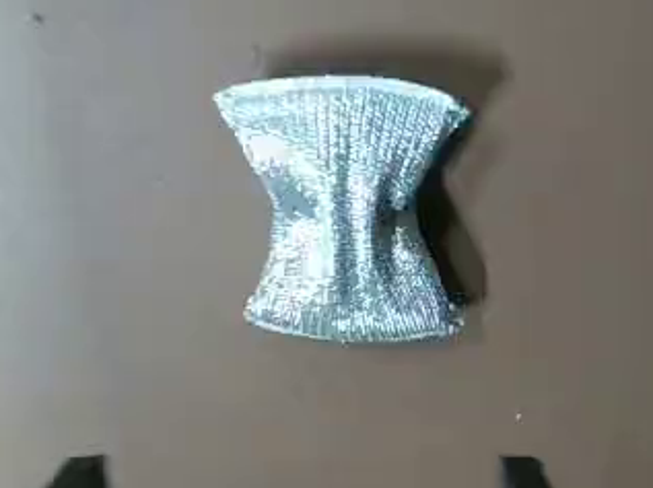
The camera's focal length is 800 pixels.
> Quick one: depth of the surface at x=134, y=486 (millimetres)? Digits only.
419
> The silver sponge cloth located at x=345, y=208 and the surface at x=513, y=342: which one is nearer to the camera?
silver sponge cloth located at x=345, y=208
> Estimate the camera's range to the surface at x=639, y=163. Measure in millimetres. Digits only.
321
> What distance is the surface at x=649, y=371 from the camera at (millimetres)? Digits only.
364
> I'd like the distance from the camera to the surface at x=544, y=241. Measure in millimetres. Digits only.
340
